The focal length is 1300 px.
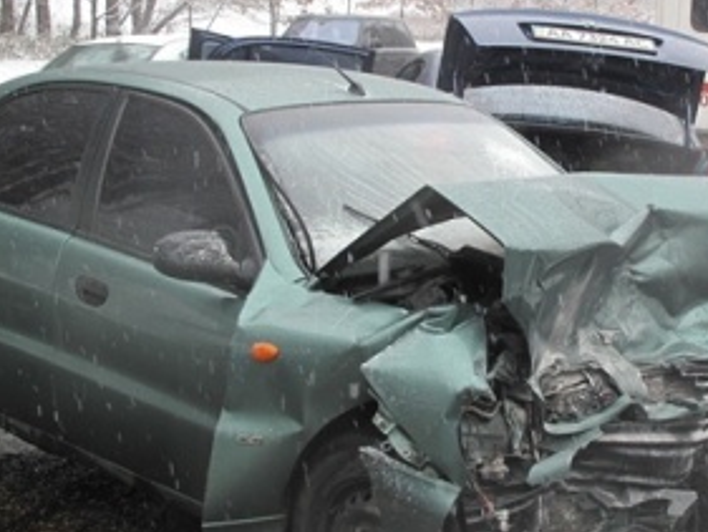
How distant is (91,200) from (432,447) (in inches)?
74.5

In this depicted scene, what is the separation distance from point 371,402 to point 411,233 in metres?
0.51

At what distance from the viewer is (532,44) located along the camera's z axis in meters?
7.22

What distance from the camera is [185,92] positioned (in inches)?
181

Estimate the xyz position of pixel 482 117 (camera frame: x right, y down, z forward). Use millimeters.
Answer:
(522, -604, 5238)

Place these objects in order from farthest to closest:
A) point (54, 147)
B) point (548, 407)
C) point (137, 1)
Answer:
point (137, 1) > point (54, 147) > point (548, 407)

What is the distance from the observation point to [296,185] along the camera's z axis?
4280 mm

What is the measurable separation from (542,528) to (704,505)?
0.97 metres

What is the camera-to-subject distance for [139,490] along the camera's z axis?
14.5 ft

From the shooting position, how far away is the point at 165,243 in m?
4.03

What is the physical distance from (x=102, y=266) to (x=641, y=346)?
1851 mm

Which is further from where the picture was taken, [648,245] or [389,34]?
[389,34]

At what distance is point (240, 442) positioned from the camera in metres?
3.85

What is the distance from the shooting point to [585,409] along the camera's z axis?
3.45m

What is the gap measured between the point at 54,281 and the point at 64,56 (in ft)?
46.4

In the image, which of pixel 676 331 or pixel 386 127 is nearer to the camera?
pixel 676 331

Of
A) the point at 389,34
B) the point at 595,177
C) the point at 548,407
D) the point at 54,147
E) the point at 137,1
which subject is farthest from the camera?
the point at 137,1

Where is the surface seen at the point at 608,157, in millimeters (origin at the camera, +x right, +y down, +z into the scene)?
(1527, -650, 7679)

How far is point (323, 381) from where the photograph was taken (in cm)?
371

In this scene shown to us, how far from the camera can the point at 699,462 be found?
379 centimetres

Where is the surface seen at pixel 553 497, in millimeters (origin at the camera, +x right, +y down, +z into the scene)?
(534, 622, 3472)

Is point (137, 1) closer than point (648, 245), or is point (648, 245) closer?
point (648, 245)

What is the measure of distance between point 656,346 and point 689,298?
240mm
